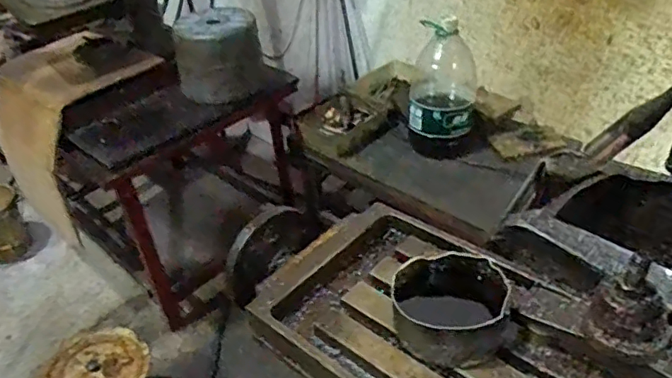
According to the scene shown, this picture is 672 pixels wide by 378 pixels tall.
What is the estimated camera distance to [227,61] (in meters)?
1.51

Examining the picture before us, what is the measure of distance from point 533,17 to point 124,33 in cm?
136.4

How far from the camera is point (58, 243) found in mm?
2039

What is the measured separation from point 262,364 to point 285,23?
4.319ft

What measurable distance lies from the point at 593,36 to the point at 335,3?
950 mm

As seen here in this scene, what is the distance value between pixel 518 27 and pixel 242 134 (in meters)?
1.46

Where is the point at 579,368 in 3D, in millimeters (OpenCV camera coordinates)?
(226, 167, 524)

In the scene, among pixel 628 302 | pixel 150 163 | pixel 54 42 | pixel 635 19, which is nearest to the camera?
pixel 628 302

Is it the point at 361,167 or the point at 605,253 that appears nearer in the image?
the point at 605,253

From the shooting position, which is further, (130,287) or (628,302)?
(130,287)

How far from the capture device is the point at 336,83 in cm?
234.1

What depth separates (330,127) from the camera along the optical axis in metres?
1.71

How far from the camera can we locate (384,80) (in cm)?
195.5

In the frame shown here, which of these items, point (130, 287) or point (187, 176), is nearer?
point (130, 287)

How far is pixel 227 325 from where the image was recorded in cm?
174.3

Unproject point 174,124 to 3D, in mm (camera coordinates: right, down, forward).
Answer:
(-415, -164, 1378)

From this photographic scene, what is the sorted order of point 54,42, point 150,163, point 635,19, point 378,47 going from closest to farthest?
1. point 150,163
2. point 635,19
3. point 54,42
4. point 378,47

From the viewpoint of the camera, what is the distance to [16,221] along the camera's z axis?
73.19 inches

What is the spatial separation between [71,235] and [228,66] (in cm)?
104.1

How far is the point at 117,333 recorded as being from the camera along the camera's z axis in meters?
1.40

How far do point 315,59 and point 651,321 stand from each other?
1.93 meters

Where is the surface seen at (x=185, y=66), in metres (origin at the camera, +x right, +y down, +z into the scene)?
(-0.419, -0.339, 1.501)

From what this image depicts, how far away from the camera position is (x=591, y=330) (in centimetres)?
48.6
